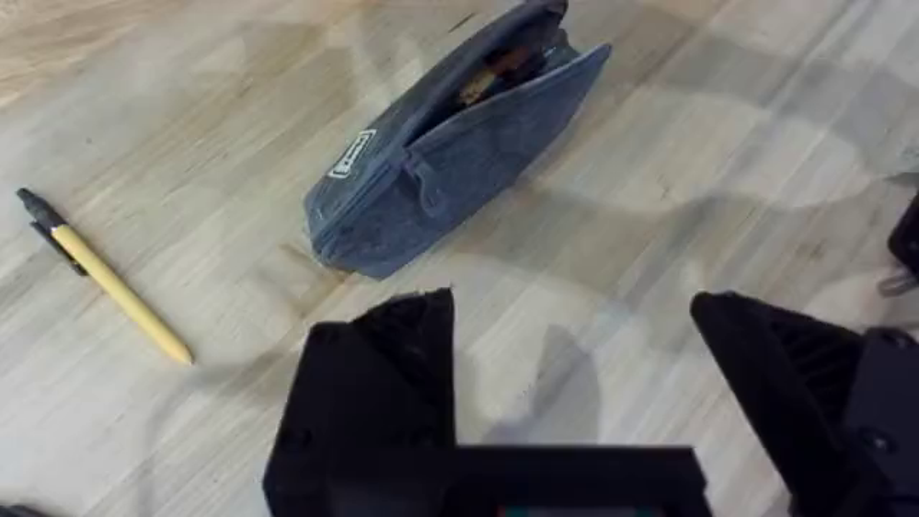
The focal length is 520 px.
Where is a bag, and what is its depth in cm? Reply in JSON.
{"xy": [454, 141], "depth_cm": 29.6}
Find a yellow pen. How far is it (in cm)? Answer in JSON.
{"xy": [52, 227], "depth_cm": 31.2}
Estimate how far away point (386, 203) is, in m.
0.291
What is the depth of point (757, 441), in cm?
38.1
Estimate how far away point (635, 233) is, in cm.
40.2
